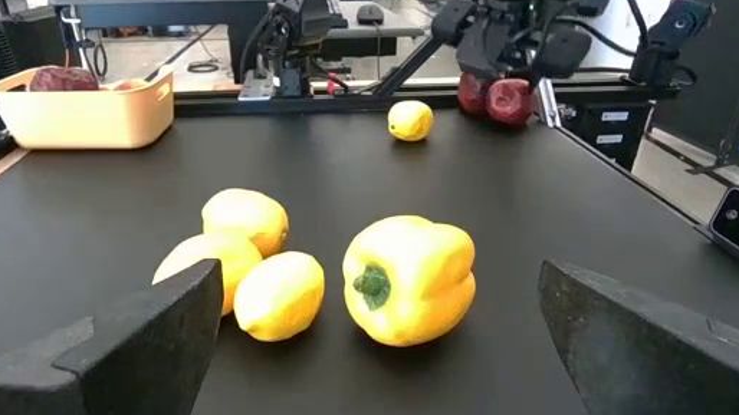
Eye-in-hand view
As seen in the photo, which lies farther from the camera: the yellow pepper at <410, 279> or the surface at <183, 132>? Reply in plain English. Between the yellow pepper at <410, 279> and the surface at <183, 132>, the greater distance from the camera belongs to the surface at <183, 132>.
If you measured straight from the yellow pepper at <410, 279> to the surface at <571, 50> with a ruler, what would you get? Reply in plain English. The vector from the yellow pepper at <410, 279> to the surface at <571, 50> has a length of 38.8 centimetres.
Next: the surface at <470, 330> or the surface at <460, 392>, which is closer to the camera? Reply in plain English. Of the surface at <470, 330> and the surface at <460, 392>, the shallower in depth is the surface at <460, 392>.
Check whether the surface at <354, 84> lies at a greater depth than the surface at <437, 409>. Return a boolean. True
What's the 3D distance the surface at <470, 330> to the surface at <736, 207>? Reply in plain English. The straight-line distance between the surface at <470, 330> and the surface at <736, 207> is 26.5 centimetres.
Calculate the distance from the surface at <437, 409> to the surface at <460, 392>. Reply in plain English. The estimated distance from the surface at <460, 392> to the surface at <437, 409> is 2.0 centimetres.
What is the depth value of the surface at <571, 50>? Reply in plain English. In camera coordinates, the surface at <571, 50> has a depth of 52.8 centimetres.
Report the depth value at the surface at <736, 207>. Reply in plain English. The camera is separated from the surface at <736, 207> by 40.5 centimetres.
